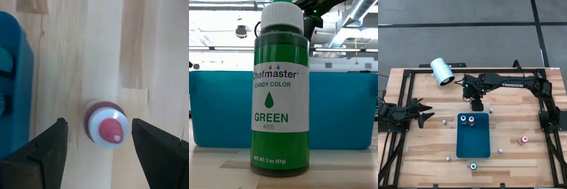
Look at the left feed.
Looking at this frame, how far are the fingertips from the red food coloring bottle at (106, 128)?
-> 0.5 cm
